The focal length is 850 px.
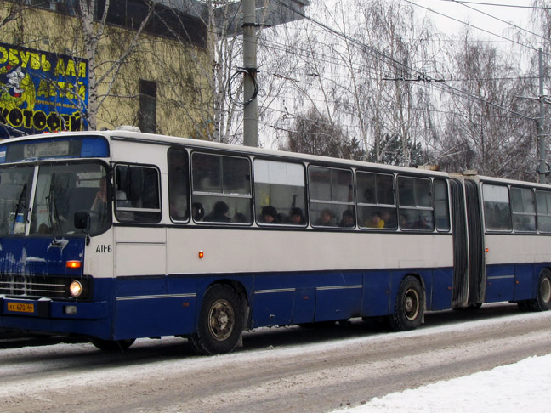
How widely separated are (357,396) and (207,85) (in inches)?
750

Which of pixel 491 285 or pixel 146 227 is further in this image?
pixel 491 285

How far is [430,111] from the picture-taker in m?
38.6

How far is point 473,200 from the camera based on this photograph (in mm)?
19278

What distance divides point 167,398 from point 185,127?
19826 millimetres

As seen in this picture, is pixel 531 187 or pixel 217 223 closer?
pixel 217 223

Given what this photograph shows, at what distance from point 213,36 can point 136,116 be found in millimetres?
3662

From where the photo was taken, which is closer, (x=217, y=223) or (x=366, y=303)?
(x=217, y=223)

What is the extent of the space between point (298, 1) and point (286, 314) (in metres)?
17.6

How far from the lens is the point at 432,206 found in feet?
58.5

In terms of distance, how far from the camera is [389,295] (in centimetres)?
1634

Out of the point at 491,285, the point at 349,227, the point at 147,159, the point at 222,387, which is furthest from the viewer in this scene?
the point at 491,285

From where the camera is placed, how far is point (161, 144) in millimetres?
11766

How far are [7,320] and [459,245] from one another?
34.5 ft

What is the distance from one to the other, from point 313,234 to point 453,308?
5.48 m

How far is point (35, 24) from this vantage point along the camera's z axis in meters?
25.0

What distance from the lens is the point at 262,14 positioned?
1118 inches

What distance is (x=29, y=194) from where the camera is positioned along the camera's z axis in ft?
38.0

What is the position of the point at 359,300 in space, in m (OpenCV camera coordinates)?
(1.53, 1.71, 15.54)

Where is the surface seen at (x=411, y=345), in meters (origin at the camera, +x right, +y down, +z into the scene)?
(2.26, 2.31, 14.22)

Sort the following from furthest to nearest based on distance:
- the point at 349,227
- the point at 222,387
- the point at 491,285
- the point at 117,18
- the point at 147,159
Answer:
the point at 117,18 → the point at 491,285 → the point at 349,227 → the point at 147,159 → the point at 222,387

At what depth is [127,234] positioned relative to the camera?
1120 centimetres

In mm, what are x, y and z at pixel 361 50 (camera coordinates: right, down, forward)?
(3629, -6563, 35415)
